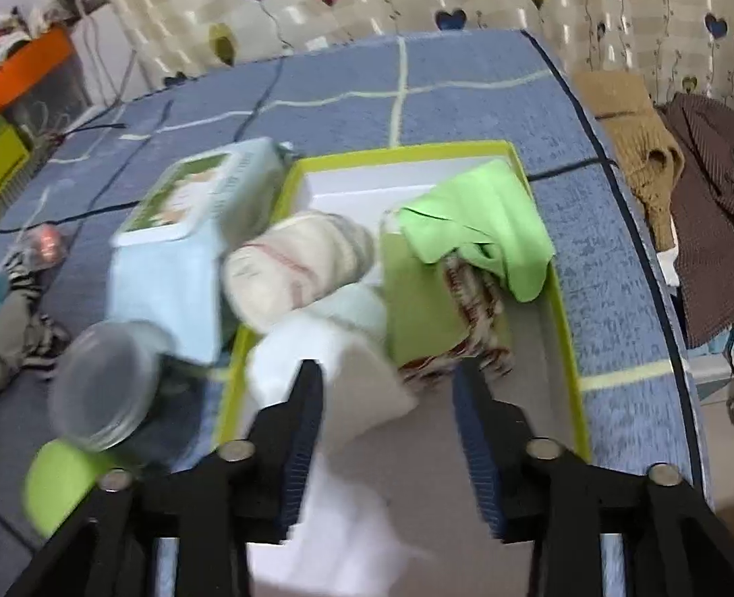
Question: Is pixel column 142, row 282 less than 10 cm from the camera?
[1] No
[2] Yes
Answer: [1]

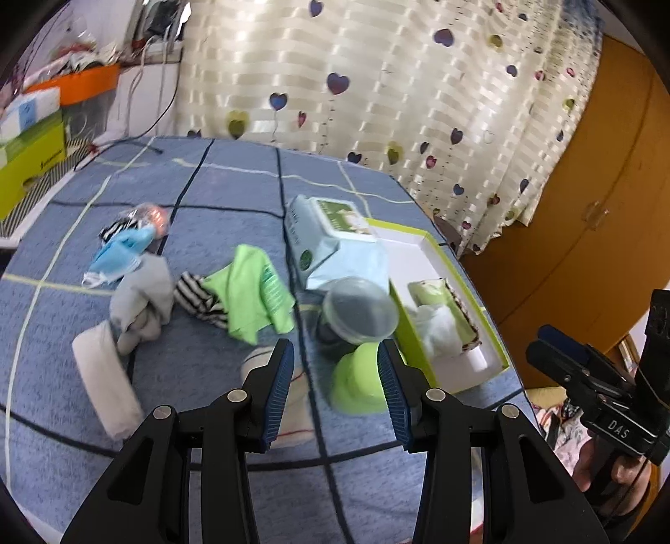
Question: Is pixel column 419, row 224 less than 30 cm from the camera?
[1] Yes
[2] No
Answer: [2]

